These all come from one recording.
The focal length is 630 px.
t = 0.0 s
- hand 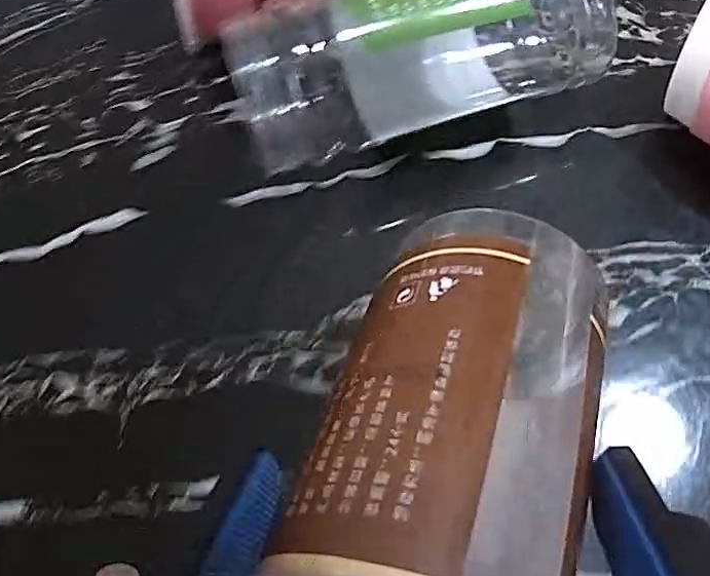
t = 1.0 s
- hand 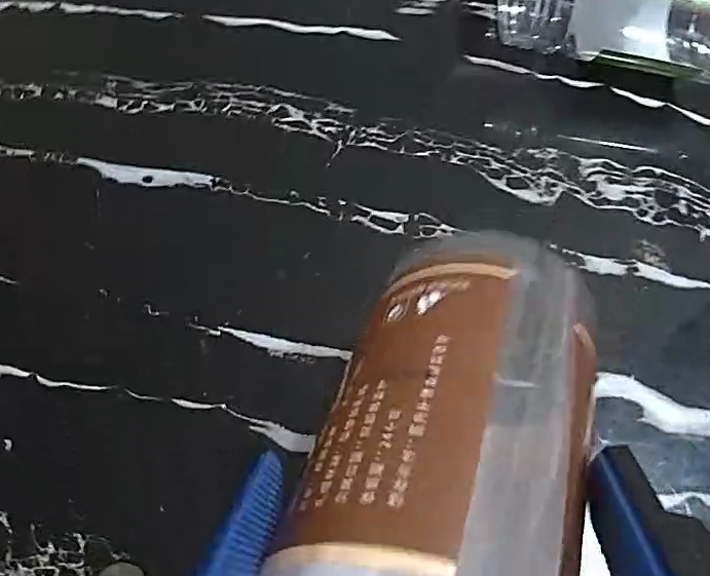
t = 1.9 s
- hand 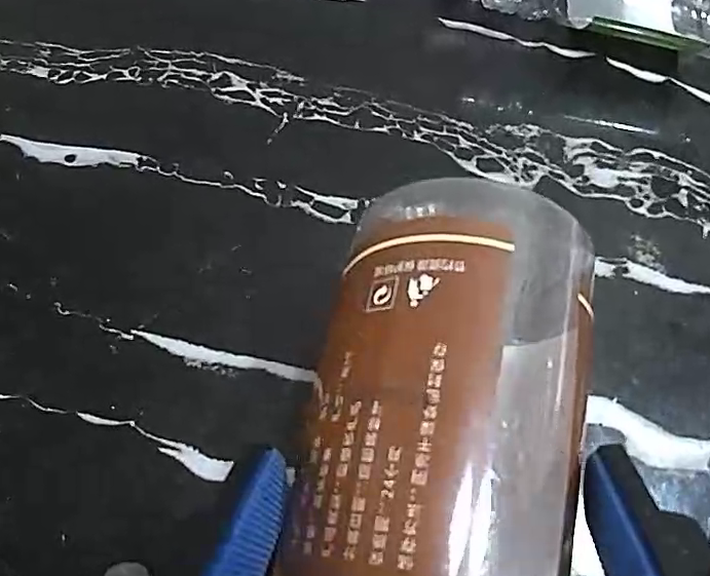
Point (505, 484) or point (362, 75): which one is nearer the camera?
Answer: Point (505, 484) is closer.
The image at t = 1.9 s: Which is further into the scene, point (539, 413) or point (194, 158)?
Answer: The farther one is point (194, 158).
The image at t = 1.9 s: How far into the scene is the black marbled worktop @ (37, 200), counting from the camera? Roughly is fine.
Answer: Roughly 19 centimeters.
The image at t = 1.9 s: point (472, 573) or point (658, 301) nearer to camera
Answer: Going with point (472, 573).
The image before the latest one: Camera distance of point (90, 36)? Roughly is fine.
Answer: That's 27 centimeters.
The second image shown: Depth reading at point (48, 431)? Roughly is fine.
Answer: 18 centimeters from the camera.
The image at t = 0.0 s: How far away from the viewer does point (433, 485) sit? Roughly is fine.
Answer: That's 10 centimeters.
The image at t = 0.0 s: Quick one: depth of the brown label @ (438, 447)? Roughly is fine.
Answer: 10 centimeters, roughly.
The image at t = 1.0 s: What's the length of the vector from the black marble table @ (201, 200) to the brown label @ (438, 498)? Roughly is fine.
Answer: Around 16 centimeters.
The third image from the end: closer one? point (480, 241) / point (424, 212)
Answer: Point (480, 241), it seems.
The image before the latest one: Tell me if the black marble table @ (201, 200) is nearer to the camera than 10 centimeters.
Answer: no
